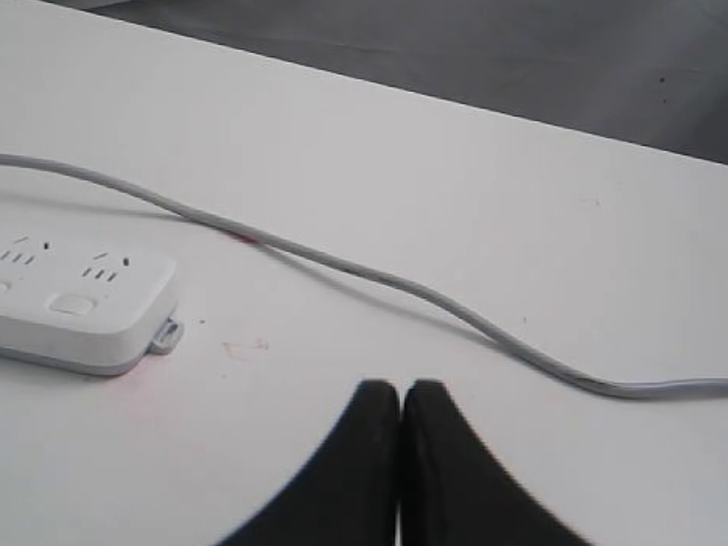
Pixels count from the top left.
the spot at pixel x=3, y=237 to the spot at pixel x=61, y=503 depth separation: 9 centimetres
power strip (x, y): x=36, y=310
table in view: yes
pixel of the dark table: can't see any dark table
